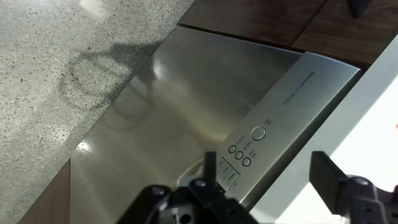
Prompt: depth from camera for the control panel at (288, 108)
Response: 0.364 metres.

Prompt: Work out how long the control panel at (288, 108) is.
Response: 0.231 metres.

